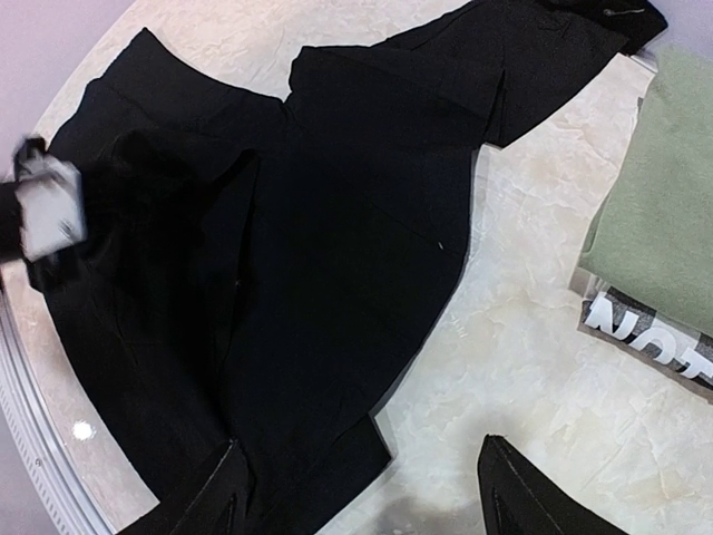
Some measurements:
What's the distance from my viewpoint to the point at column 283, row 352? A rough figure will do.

It's 11 inches away.

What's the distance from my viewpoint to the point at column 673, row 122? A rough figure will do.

It's 7 inches away.

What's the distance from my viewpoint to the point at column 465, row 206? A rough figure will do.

It's 10 inches away.

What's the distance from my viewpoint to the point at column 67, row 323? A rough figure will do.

It's 13 inches away.

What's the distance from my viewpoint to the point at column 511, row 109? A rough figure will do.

It's 11 inches away.

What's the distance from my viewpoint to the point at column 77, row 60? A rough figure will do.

It's 22 inches away.

